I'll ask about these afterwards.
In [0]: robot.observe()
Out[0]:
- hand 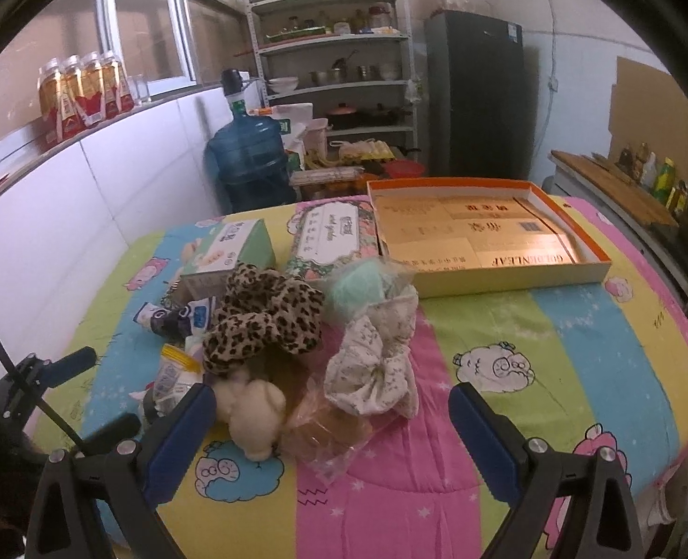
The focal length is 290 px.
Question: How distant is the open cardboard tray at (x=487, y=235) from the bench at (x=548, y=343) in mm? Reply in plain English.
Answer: Looks like 167 mm.

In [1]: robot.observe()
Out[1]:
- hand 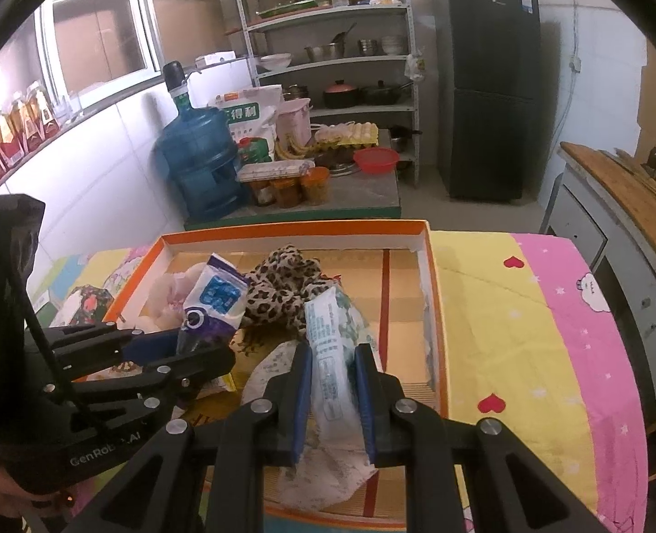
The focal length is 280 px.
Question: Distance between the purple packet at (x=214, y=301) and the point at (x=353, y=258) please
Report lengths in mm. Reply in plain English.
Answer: About 139 mm, straight-line.

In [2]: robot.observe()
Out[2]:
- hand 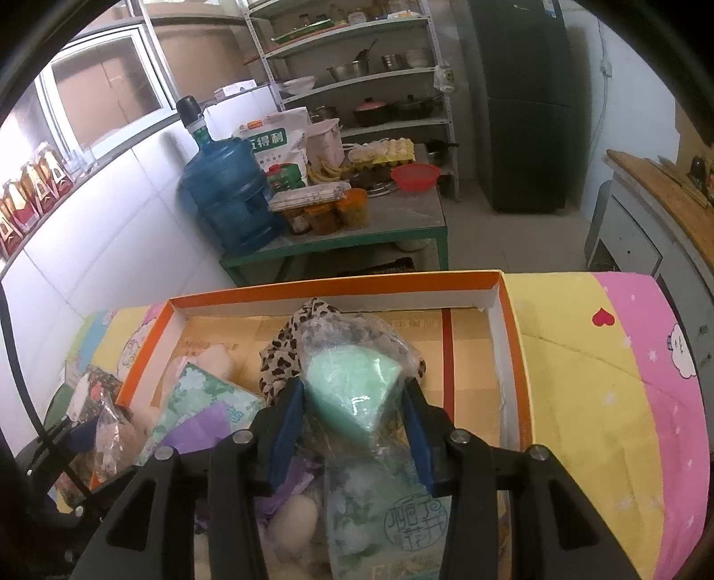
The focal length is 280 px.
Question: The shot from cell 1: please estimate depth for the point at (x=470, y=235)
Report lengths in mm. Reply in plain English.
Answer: The camera is 265 mm from the point at (x=470, y=235).

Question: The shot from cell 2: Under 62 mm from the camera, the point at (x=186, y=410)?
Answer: No

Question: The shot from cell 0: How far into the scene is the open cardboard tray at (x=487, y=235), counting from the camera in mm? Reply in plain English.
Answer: The open cardboard tray at (x=487, y=235) sits about 339 mm away.

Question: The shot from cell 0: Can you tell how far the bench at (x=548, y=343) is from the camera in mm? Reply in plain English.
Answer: 219 mm from the camera.

